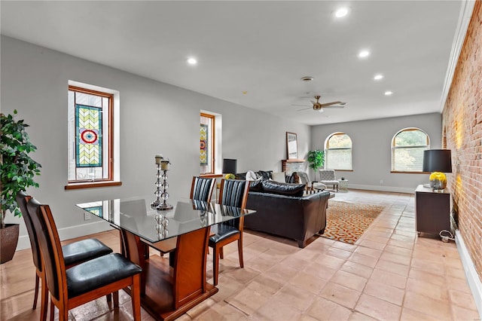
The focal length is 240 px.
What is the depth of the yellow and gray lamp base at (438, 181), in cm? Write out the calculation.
Endpoints: (438, 172), (438, 189)
Actual span: about 28.0 cm
Span in the image = 189 - 172 = 17 px
Depth = focal length * actual span / span in the image = 240 * 28.0 / 17 = 395.3 cm
